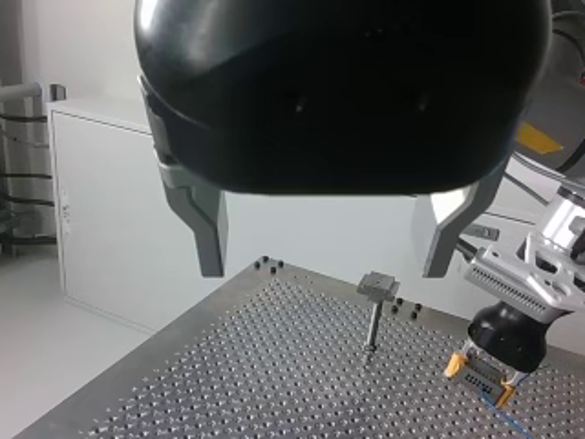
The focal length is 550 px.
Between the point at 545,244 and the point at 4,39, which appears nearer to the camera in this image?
the point at 545,244

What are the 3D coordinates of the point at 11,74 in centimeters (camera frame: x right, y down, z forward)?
(-106.2, -55.0, 211.0)

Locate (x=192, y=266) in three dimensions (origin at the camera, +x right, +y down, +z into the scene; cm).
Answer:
(-30.4, 14.2, 168.4)

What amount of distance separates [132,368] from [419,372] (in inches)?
14.11

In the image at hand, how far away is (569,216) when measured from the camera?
1.660 ft

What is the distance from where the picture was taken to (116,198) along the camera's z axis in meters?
1.733

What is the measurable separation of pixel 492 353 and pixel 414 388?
0.162 metres

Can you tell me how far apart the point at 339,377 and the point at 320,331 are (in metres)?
0.101

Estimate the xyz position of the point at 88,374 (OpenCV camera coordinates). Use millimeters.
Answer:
(-626, 475, 1687)

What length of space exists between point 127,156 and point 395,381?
3.987ft

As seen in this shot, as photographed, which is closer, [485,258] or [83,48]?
[485,258]

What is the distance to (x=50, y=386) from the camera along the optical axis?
63.71 inches

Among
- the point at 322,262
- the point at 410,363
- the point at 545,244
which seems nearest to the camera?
the point at 545,244

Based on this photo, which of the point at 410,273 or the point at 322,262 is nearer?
the point at 410,273

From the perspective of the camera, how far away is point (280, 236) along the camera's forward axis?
1.513m

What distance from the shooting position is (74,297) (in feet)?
6.511

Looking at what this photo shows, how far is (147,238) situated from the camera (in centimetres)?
173.1

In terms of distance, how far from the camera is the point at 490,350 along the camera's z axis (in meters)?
0.541

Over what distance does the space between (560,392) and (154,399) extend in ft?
1.647

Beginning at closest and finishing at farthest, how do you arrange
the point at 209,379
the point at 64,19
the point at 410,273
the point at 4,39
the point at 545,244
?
1. the point at 545,244
2. the point at 209,379
3. the point at 410,273
4. the point at 64,19
5. the point at 4,39

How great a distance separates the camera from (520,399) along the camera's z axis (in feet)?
2.242

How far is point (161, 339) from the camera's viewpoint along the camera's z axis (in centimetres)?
71.5

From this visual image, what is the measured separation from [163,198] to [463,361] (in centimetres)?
123.5
